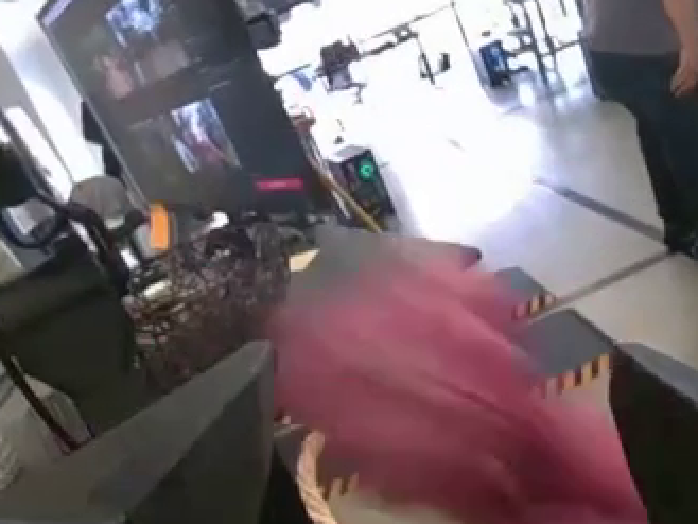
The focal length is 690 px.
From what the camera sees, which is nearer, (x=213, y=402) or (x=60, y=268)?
(x=213, y=402)

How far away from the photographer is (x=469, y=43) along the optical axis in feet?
16.09

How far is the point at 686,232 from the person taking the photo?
247.5 cm

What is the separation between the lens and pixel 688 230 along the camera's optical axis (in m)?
2.46

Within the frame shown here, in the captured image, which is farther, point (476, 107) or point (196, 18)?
point (476, 107)

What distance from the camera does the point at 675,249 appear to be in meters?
2.56

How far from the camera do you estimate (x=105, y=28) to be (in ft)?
3.10

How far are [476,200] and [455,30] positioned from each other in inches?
62.90

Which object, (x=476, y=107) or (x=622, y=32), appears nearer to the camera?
(x=622, y=32)

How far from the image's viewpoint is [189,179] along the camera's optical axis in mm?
975

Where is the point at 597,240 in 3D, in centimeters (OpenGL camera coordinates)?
(106.9, 9.1, -289.2)

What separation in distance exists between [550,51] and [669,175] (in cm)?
285.9

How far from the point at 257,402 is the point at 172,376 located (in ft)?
2.59

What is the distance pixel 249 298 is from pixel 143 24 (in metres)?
0.38

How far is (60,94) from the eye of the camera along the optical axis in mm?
4741

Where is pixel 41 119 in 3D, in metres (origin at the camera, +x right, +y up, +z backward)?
(-2.065, 0.960, -4.718)

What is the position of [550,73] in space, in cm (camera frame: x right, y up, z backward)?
(148.8, 138.9, -495.1)

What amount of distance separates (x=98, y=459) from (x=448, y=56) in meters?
5.17

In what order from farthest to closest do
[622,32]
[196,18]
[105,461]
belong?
[622,32] > [196,18] > [105,461]

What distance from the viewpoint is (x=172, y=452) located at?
0.07m

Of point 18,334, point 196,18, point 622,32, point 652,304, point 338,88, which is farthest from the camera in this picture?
point 338,88

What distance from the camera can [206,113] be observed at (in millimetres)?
837

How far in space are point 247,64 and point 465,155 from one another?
13.827 feet
